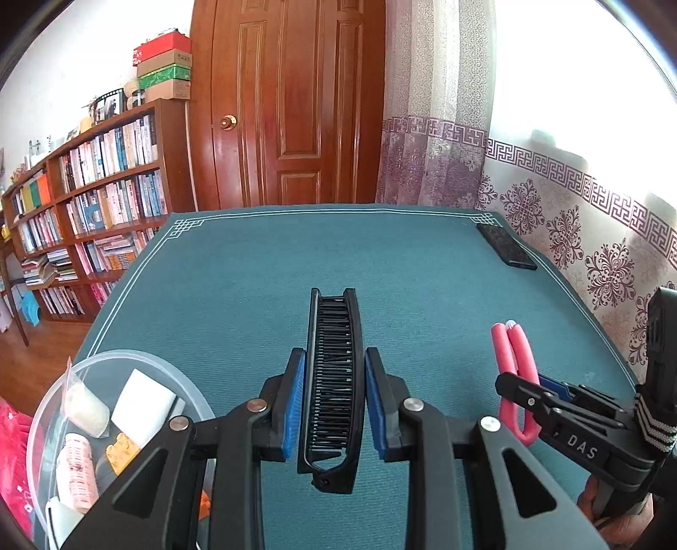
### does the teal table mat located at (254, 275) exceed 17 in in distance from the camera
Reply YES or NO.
NO

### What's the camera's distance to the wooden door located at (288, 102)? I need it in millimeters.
roughly 862 mm

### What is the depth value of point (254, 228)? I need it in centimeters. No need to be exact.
roughly 43 cm

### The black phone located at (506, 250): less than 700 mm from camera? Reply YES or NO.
YES

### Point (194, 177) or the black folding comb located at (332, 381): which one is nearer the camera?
the black folding comb located at (332, 381)

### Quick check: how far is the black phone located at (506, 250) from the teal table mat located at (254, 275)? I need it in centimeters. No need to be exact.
roughly 43 cm

